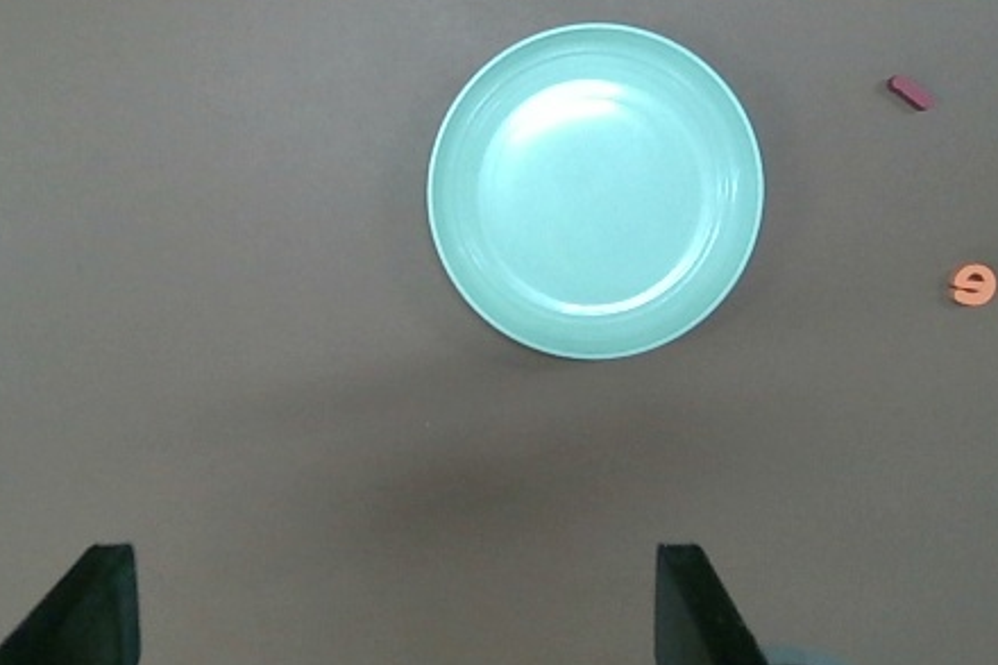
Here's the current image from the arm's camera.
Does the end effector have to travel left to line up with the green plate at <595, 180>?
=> No.
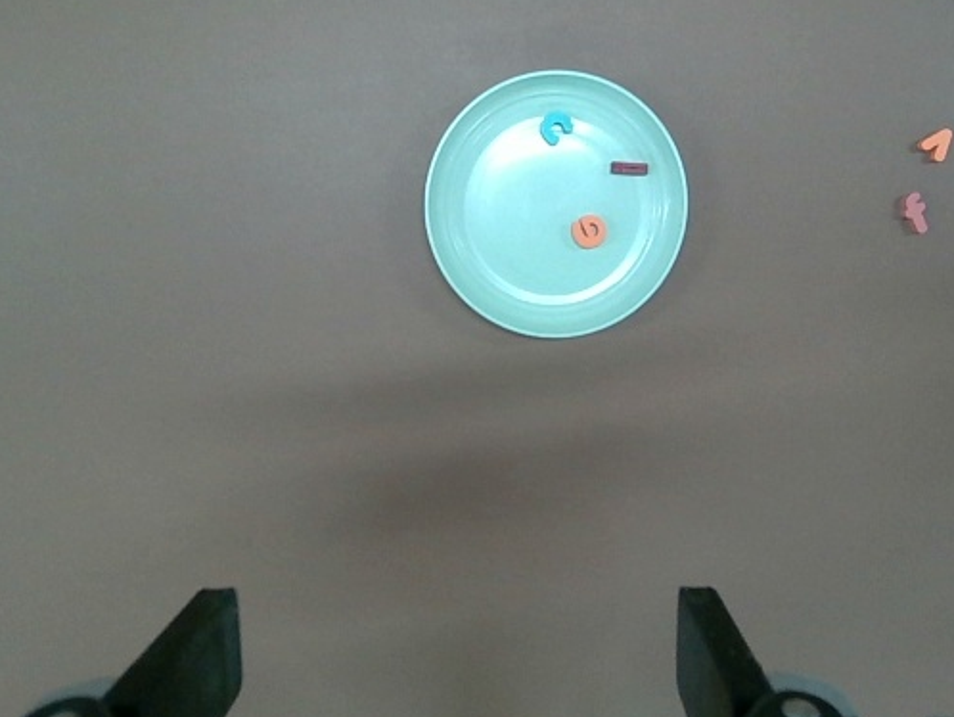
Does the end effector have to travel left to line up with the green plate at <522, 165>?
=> No.
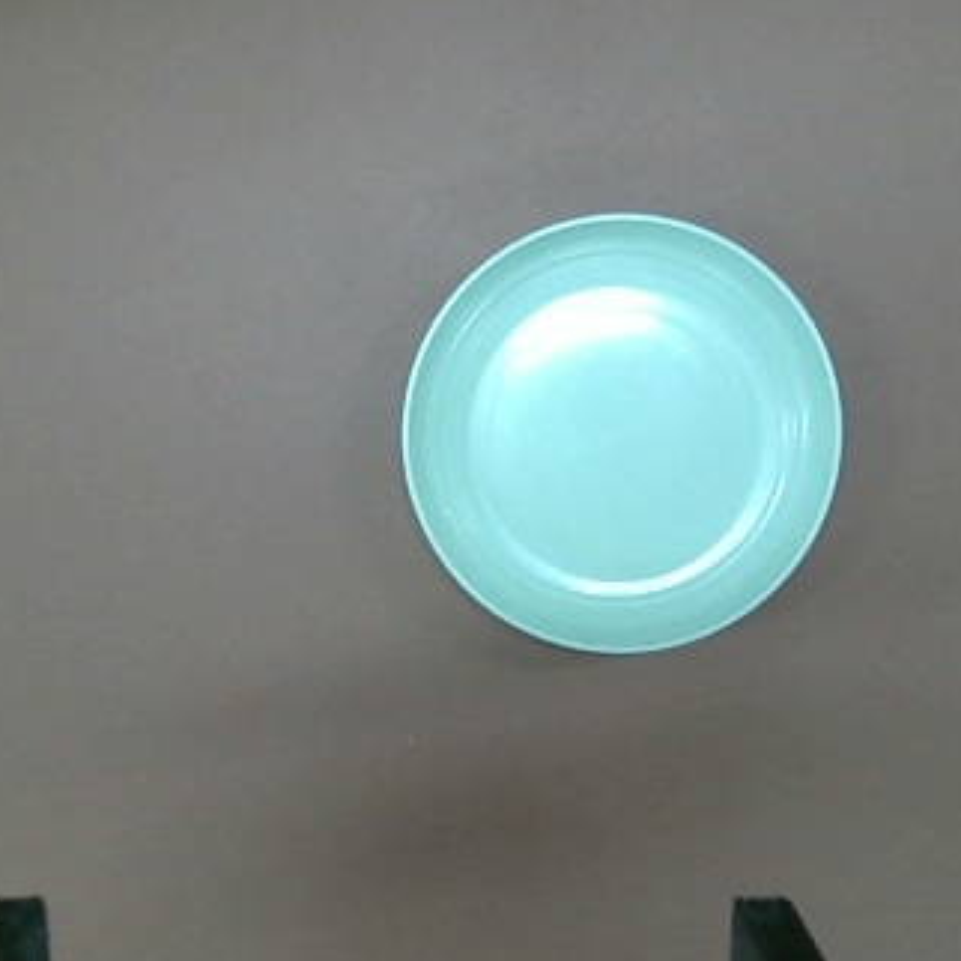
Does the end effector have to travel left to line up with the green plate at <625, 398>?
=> No.
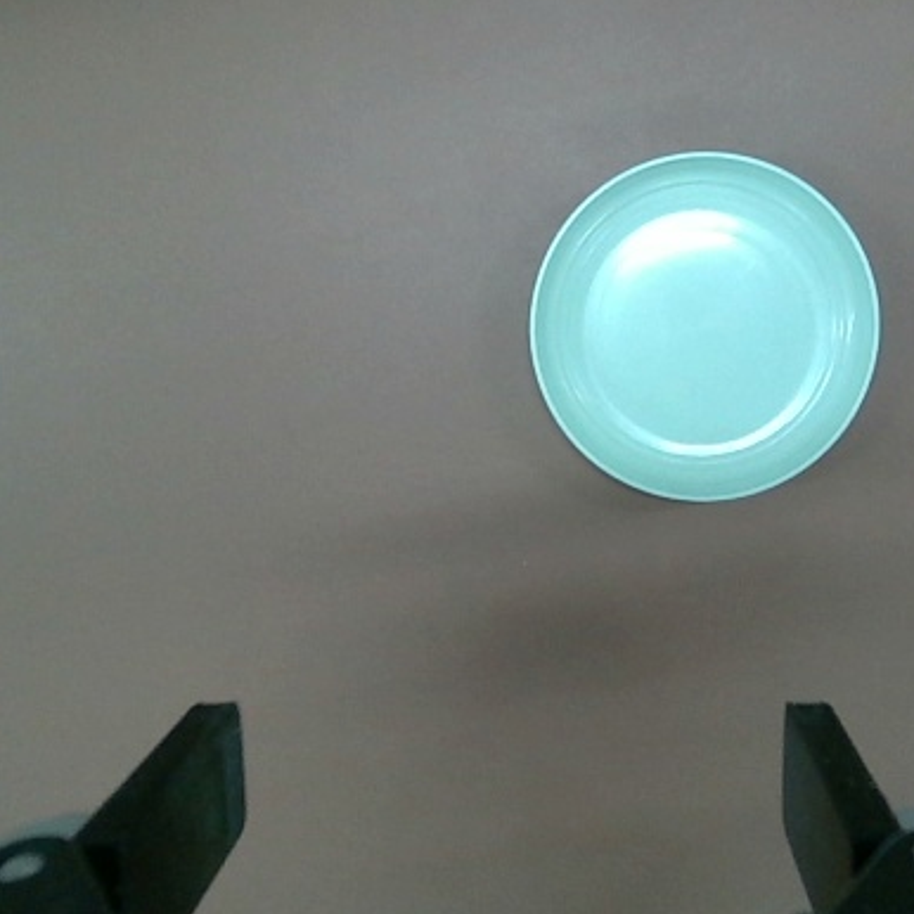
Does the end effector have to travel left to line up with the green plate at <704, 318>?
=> No.
